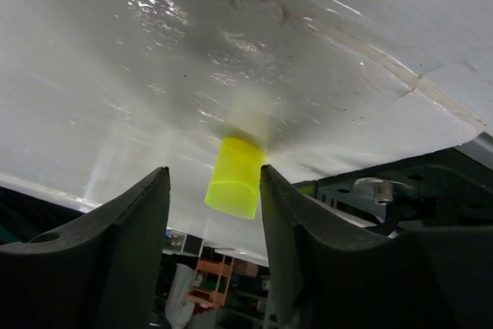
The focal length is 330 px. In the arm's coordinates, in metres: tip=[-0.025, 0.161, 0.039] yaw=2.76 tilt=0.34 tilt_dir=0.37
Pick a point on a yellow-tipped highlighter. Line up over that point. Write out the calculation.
Yellow-tipped highlighter: pixel (233, 189)
Spot straight below the gripper: (226, 131)
Error right in the picture ≈ 0.010 m
Error up in the picture ≈ -0.007 m
Picture right, in the arm's axes = (cos(yaw), sin(yaw)) = (cos(2.76), sin(2.76)) = (-0.928, 0.372)
Picture up, in the arm's axes = (-sin(yaw), cos(yaw)) = (-0.372, -0.928)
Move = error right × picture right + error up × picture up = 0.010 × (-0.928, 0.372) + (-0.007) × (-0.372, -0.928) = (-0.007, 0.010) m
Goal = tip + move = (-0.025, 0.161) + (-0.007, 0.010) = (-0.032, 0.171) m
Distance to move = √((-0.007)² + 0.010²) = 0.012 m
Lined up to begin with (within 0.02 m)? 0.012 < 0.02, so yes
